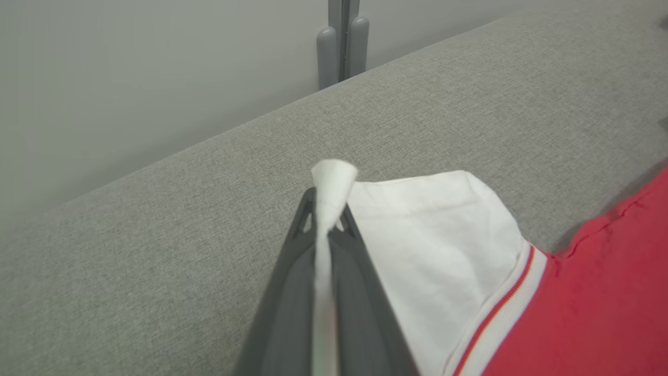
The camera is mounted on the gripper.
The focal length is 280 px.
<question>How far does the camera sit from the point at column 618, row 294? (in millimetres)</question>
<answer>148 mm</answer>
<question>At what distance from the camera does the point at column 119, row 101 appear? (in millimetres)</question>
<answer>415 mm</answer>
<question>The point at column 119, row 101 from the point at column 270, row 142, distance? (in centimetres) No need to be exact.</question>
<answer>35 cm</answer>
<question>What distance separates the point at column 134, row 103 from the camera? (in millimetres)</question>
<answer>430 mm</answer>
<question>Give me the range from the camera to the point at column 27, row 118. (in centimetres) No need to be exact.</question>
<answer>37 cm</answer>
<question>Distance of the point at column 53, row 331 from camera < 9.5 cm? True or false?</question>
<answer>false</answer>
